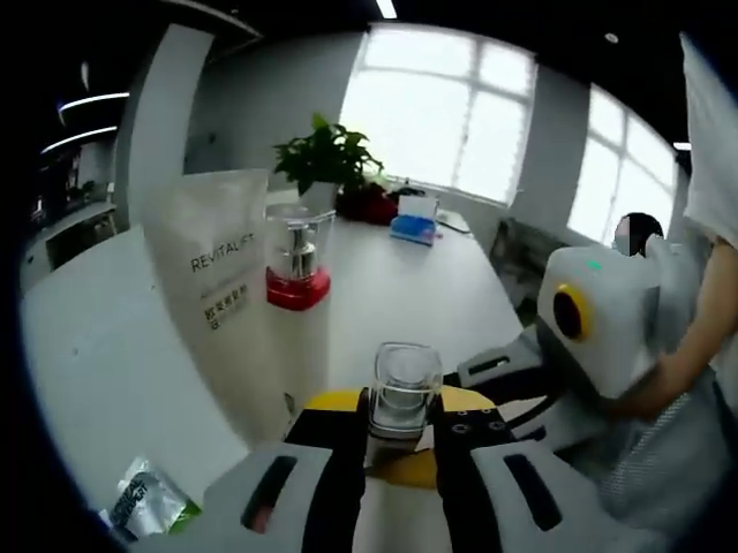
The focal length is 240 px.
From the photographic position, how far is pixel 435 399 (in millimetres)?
96

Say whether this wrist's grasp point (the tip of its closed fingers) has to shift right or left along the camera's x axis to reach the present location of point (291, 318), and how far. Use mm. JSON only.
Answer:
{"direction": "left", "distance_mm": 51}

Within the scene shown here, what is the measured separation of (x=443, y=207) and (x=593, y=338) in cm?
208.8

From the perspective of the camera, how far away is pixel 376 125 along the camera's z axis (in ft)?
6.054

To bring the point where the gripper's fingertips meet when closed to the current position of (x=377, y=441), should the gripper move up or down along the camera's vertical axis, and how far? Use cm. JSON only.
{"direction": "down", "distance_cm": 2.2}

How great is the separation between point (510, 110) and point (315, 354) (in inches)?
95.34

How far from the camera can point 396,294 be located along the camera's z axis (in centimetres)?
40.7

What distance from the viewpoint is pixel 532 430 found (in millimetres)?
91

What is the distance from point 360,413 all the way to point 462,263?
22.95 inches

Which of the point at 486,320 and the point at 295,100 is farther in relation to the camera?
the point at 295,100

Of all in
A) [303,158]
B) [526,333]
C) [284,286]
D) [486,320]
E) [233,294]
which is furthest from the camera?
[303,158]

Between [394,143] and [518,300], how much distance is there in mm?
1776

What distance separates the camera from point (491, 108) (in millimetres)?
1619

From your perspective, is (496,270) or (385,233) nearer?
(385,233)

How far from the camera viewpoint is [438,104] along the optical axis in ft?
5.542

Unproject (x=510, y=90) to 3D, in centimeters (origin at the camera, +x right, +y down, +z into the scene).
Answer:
(105.7, -176.2, 149.3)

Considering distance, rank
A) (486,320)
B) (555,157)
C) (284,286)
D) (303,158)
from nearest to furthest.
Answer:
1. (284,286)
2. (486,320)
3. (303,158)
4. (555,157)

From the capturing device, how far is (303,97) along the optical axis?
1.738 metres

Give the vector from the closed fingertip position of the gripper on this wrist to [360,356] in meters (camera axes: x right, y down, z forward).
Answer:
(-0.034, 0.029, 0.137)

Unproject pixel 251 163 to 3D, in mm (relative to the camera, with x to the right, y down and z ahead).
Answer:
(-1510, -1294, 2040)

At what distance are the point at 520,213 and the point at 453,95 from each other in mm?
1229

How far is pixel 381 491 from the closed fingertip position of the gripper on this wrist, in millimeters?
99

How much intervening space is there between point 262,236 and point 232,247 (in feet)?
0.066

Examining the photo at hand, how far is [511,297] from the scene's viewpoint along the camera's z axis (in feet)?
6.481

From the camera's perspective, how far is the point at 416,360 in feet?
0.344

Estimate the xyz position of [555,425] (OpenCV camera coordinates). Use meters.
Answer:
(0.079, 0.070, 0.085)

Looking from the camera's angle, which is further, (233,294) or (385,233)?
(385,233)
